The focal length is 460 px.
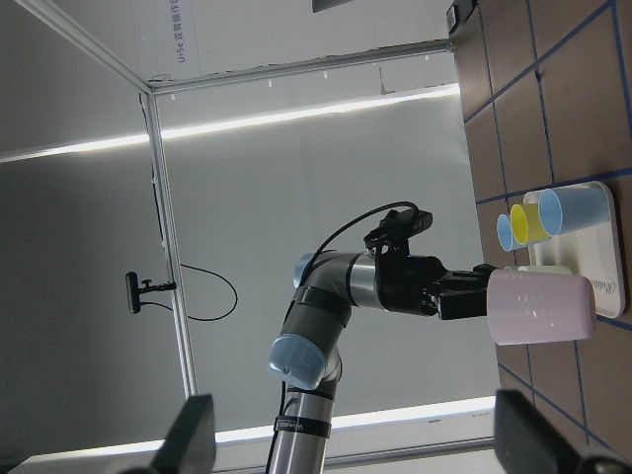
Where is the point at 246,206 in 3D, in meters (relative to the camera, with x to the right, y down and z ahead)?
(-0.407, -0.172, 2.605)

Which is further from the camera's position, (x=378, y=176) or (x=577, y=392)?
(x=378, y=176)

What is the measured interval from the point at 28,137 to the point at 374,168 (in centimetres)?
200.0

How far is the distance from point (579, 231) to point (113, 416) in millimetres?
2652

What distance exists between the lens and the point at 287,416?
0.65 meters

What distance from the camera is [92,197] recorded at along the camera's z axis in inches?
102.91

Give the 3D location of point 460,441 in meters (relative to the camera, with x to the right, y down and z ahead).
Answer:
(0.448, 0.644, 1.442)

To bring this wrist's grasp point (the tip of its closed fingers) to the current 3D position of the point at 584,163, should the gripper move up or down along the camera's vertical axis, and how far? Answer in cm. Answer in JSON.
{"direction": "up", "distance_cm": 18.1}

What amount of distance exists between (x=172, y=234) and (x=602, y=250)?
3.685 ft

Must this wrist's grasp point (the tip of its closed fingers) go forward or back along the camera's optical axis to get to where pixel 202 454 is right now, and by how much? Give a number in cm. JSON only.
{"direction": "back", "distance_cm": 2.9}

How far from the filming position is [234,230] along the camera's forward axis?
261.1 centimetres

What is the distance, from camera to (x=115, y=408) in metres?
2.62

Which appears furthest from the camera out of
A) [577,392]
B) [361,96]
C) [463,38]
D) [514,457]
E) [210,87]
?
[361,96]

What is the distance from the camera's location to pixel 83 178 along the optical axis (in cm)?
261.7

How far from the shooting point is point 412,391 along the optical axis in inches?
99.78

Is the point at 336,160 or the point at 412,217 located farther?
the point at 336,160

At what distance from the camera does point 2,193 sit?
265.5 cm

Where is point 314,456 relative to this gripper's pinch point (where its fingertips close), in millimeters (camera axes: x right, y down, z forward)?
(-17, 249, 480)

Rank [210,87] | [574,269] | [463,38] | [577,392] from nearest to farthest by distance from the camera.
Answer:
[574,269], [577,392], [463,38], [210,87]

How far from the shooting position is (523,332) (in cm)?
49.6

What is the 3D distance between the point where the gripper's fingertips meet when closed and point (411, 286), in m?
0.44

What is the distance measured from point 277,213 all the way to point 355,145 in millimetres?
580

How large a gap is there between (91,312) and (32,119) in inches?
45.76

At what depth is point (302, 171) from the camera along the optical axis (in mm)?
2584

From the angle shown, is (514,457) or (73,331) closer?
(514,457)

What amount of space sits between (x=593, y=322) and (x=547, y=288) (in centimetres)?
5.3

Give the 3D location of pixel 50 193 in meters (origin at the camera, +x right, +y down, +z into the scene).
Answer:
(-1.535, -0.253, 2.633)
